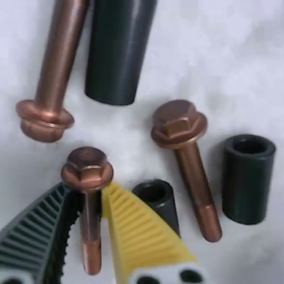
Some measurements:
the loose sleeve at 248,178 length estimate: 3.9 centimetres.
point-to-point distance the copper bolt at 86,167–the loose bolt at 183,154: 3.9 centimetres.
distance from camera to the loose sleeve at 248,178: 10.6 centimetres.
